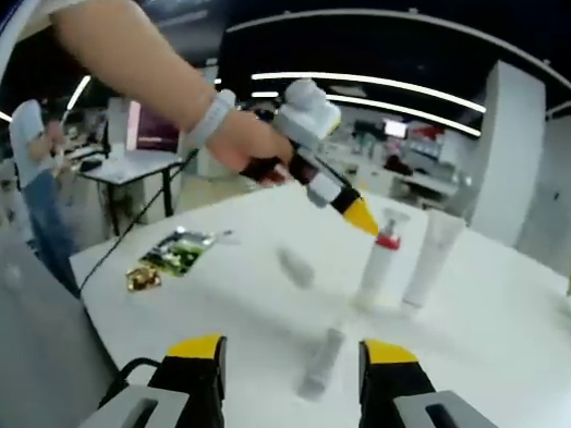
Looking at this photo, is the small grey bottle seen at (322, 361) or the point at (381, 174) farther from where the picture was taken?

The point at (381, 174).

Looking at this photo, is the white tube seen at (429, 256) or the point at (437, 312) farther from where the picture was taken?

The point at (437, 312).

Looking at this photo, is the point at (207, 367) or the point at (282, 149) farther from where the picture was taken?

The point at (282, 149).

